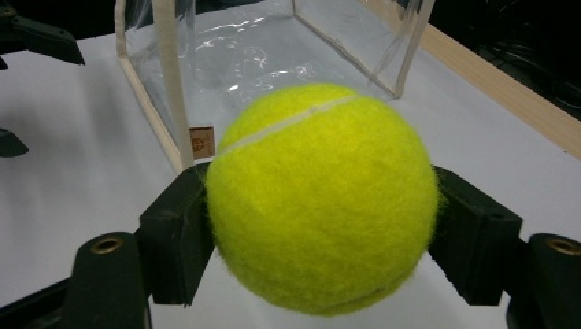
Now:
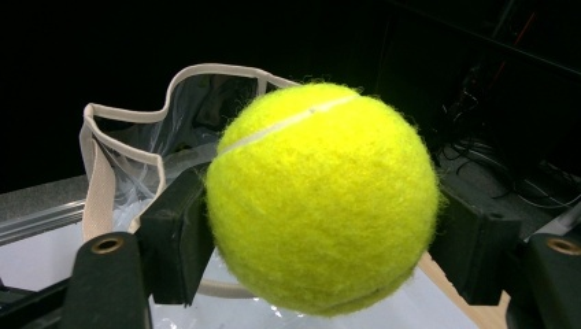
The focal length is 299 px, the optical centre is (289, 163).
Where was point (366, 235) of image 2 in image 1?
moved
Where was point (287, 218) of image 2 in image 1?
moved
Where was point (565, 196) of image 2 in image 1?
out of view
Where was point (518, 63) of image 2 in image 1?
out of view
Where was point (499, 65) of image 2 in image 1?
out of view
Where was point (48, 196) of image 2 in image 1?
hidden
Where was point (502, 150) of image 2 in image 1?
[545, 48]
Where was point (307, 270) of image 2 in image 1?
moved
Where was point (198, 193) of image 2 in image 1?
on the gripper
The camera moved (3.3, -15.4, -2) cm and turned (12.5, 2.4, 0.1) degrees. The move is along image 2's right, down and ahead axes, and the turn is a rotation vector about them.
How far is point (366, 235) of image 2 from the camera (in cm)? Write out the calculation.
Same point in image 1: it moved, so can't triangulate
Depth ≈ 6.5 cm
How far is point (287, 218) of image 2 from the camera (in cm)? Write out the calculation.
Same point in image 1: it moved, so can't triangulate
Depth ≈ 6.4 cm
